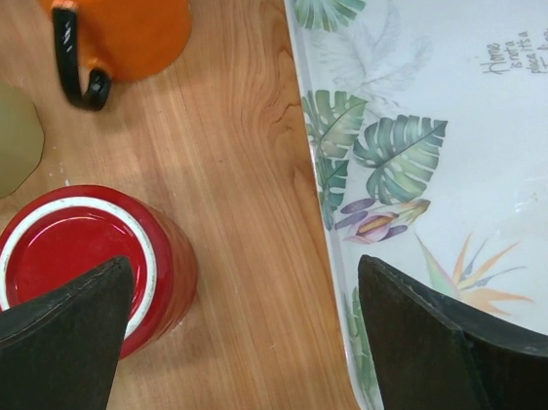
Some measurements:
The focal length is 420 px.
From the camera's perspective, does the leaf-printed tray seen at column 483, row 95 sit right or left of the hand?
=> right
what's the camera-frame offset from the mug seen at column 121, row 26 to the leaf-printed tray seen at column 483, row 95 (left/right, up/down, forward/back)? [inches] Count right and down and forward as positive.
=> 8.8, 0.8, 2.3
